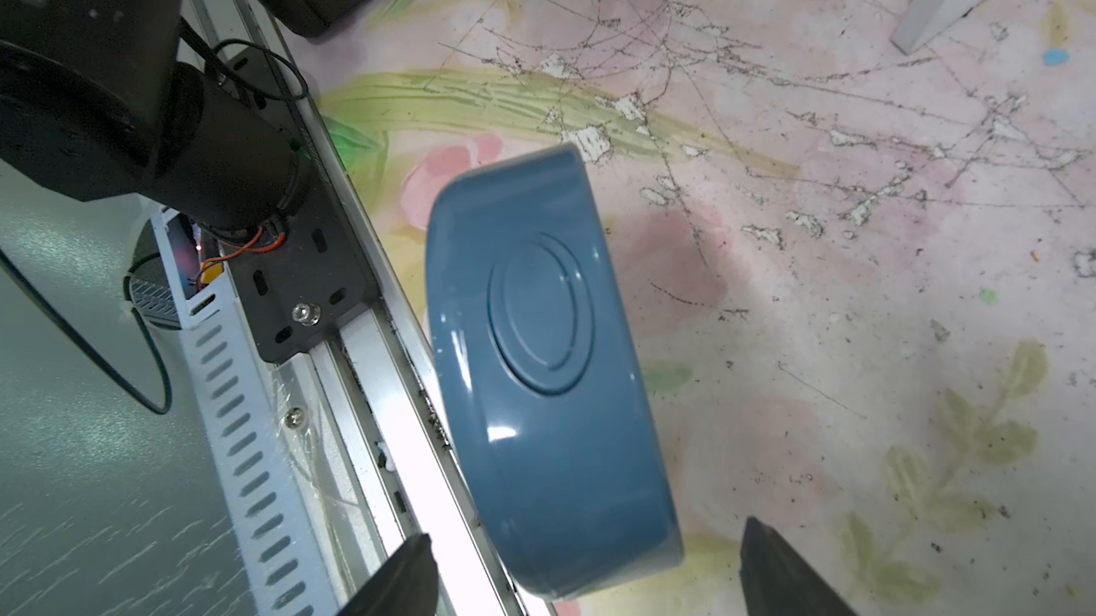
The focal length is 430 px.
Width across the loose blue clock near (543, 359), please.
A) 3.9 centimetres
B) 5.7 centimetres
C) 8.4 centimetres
A
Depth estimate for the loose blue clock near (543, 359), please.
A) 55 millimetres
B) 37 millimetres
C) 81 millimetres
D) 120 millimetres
C
